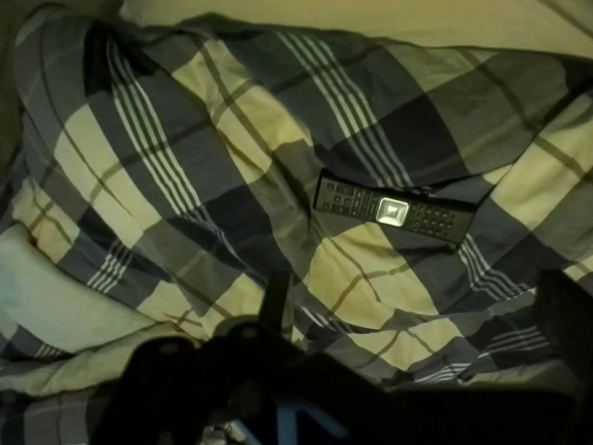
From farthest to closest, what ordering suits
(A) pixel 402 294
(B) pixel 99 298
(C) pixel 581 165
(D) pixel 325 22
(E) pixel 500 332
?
(B) pixel 99 298 → (E) pixel 500 332 → (A) pixel 402 294 → (D) pixel 325 22 → (C) pixel 581 165

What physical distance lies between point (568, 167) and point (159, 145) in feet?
1.40

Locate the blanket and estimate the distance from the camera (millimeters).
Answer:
(365,272), 596 millimeters

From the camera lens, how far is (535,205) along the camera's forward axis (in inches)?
18.04

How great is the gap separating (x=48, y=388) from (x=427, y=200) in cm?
86.8

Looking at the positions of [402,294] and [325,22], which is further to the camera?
[402,294]

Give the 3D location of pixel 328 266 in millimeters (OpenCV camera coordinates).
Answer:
(43, 58, 598)

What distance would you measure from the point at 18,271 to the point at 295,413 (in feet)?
2.89

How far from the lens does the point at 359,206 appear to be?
533 millimetres

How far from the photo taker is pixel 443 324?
74.9 centimetres

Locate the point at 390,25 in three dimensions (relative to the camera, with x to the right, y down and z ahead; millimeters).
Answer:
(104, -219, 498)

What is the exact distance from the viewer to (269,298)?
0.14 metres

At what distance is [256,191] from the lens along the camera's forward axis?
513 mm

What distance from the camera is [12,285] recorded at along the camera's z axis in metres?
0.86

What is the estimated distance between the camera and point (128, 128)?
0.51m

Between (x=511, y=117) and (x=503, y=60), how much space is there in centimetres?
7.1

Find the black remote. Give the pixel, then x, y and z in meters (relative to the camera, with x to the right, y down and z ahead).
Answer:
(393, 212), at (0.115, -0.012, 0.529)

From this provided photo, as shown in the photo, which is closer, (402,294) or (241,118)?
(241,118)

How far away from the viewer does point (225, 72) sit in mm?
480
